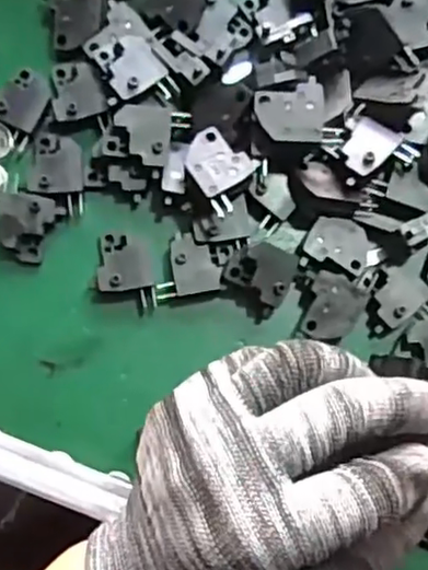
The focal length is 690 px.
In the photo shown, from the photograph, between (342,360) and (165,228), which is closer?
(342,360)

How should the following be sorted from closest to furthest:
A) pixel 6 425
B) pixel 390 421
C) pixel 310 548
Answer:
pixel 310 548 → pixel 390 421 → pixel 6 425

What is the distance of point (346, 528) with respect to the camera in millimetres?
193

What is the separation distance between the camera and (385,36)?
313 millimetres

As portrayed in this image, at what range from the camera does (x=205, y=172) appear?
0.294 meters

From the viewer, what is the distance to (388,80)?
31.4 cm

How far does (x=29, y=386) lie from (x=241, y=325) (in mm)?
97

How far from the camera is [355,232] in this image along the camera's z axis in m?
0.308

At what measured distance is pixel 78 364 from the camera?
29.8cm

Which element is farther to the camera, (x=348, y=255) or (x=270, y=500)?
(x=348, y=255)

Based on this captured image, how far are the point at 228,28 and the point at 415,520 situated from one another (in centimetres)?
22.3

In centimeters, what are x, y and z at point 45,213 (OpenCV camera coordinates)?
(-7.3, -3.1, 30.2)

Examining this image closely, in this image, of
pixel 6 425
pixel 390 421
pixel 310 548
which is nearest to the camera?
pixel 310 548

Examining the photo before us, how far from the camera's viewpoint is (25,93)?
0.311 metres

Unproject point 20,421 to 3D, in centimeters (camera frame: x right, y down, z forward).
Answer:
(-8.4, 5.9, 29.0)

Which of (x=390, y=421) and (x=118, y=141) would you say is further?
(x=118, y=141)

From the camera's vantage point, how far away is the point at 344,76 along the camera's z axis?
1.040ft

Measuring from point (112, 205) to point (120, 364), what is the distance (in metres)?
0.071

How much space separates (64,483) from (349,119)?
19.4 cm

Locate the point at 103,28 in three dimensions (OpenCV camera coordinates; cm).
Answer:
(-4.9, -11.2, 31.5)

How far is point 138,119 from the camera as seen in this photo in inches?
11.76

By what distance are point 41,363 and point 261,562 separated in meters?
0.144

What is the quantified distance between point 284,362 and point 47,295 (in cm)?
12.9
